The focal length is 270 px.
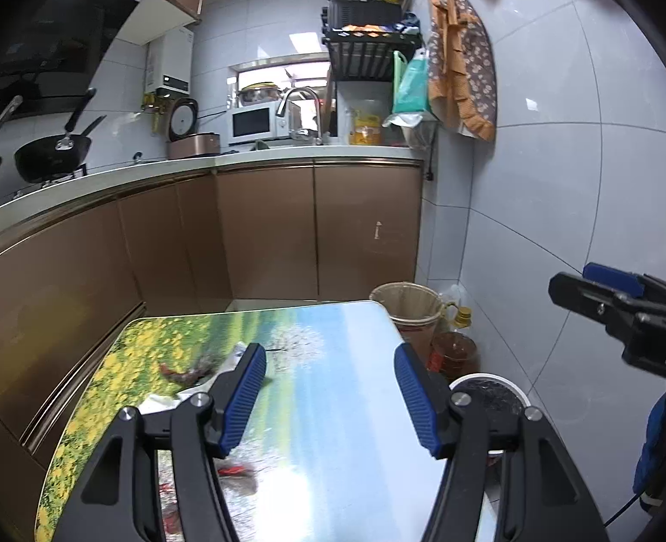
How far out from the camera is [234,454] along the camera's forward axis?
241mm

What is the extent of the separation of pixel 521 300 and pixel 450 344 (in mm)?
276

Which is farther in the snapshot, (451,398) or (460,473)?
(451,398)

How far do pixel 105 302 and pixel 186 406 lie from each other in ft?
2.167

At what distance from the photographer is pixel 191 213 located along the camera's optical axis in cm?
89.2

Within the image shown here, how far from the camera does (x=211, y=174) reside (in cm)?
102.6

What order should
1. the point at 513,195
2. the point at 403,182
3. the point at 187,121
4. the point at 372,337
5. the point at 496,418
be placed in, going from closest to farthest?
the point at 496,418 < the point at 372,337 < the point at 513,195 < the point at 403,182 < the point at 187,121

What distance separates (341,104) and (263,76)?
2.111 feet

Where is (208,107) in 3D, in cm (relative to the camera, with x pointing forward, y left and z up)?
(137.9, 82.6, 109.9)

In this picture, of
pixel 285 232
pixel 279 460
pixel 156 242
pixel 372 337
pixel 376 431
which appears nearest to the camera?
pixel 279 460

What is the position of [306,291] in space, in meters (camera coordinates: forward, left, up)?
(1.269, 0.125, -0.100)

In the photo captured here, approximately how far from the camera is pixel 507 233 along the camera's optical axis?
0.636 metres

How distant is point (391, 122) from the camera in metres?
0.807

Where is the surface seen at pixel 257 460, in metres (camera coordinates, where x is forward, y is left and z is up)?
(0.239, 0.086, -0.217)

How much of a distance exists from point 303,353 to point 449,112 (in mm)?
825

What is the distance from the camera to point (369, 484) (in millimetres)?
212

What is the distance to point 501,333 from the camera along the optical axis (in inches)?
25.98

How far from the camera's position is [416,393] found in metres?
0.086

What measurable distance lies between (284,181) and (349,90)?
0.825 m

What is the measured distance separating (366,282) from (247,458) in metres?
1.040

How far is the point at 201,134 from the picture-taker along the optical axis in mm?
1220

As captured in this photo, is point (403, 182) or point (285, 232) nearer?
point (403, 182)

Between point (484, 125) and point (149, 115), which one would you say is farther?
point (149, 115)
